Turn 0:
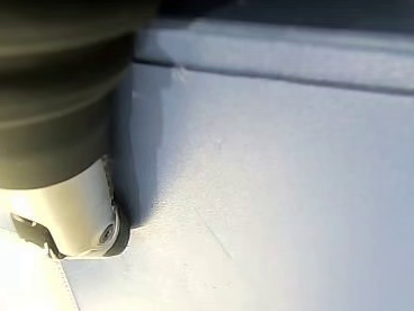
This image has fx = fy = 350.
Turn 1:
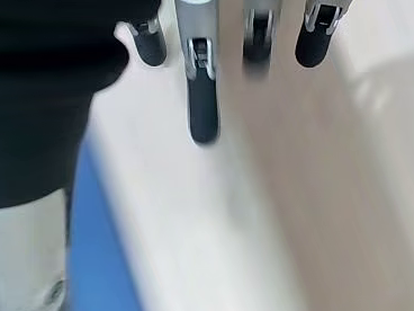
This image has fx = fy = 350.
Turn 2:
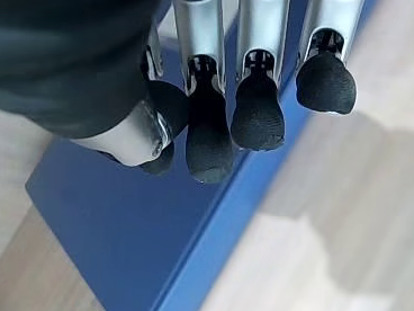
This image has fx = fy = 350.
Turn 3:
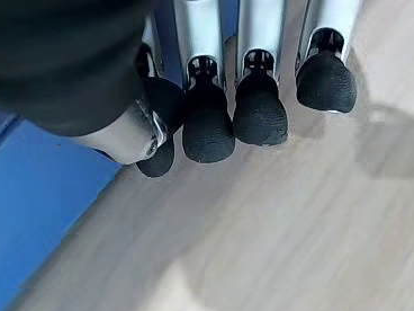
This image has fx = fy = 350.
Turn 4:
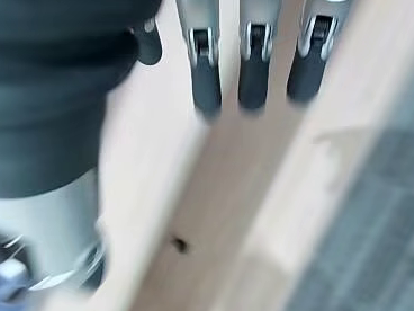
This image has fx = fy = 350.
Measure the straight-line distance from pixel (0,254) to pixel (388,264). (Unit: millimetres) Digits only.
616
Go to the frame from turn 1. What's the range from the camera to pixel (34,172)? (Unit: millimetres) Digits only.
58
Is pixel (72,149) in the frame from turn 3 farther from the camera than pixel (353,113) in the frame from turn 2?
no
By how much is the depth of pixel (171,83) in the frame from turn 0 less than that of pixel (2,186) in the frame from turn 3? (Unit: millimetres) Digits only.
50
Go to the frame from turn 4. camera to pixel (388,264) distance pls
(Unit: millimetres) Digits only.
624
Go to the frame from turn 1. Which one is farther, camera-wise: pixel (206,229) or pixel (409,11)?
pixel (409,11)
